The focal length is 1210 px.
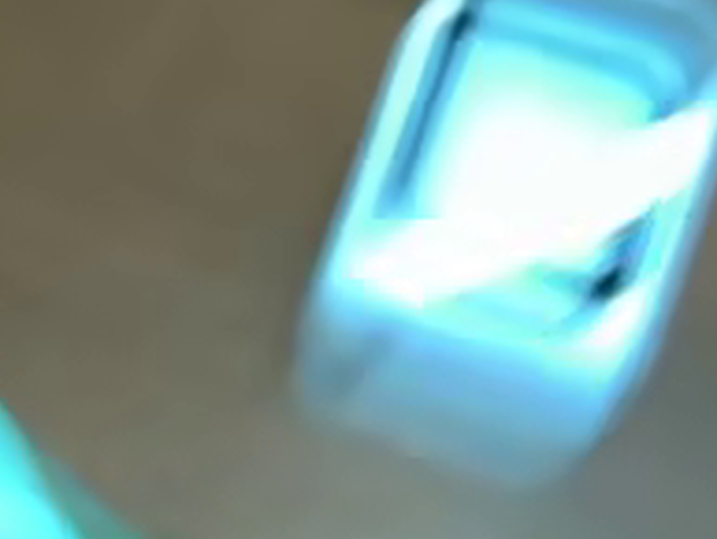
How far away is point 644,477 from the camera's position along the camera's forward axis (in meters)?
0.399

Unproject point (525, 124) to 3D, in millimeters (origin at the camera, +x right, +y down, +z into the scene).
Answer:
(46, -42, 359)

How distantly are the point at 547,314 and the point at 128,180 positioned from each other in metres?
0.165

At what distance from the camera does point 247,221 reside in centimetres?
42.9

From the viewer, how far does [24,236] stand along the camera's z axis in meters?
0.418

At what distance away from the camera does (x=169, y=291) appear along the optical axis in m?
0.413

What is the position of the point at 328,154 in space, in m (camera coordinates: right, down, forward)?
(-0.013, -0.042, 0.445)

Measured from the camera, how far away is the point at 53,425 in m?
0.387

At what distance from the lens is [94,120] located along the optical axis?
0.442 m

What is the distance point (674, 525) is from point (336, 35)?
215 millimetres

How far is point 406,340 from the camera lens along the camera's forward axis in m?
0.351

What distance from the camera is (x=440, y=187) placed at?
1.170 feet

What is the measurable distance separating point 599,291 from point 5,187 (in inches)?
8.33

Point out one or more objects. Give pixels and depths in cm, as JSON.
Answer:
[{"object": "scanner", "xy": [529, 202], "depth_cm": 35.5}]

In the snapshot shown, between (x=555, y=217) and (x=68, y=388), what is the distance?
0.165 meters
